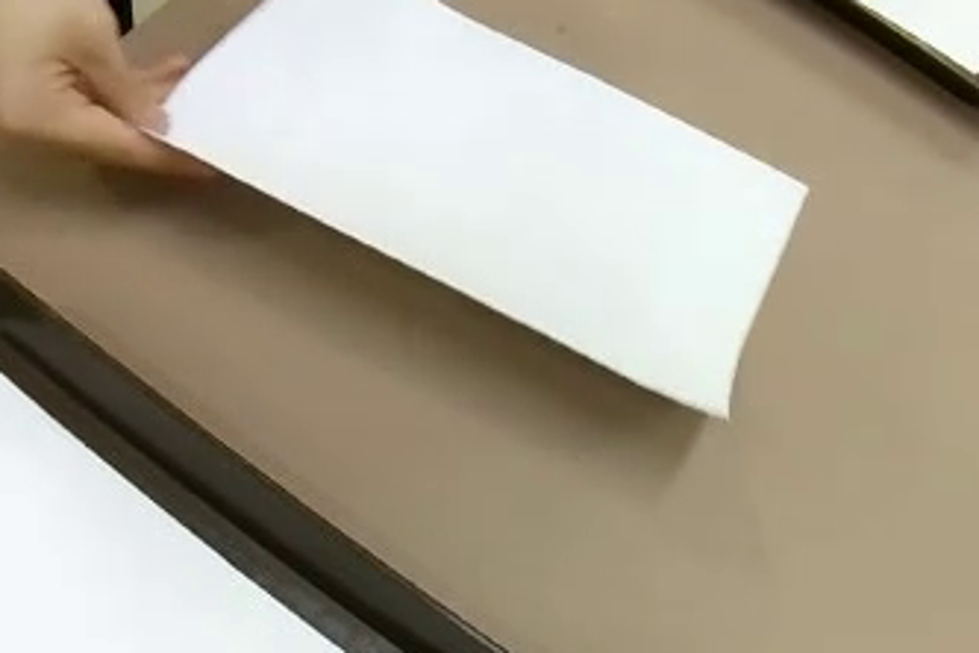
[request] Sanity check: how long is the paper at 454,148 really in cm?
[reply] It's 29.9 cm long.
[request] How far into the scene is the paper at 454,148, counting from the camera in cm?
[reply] Depth: 51.0 cm.
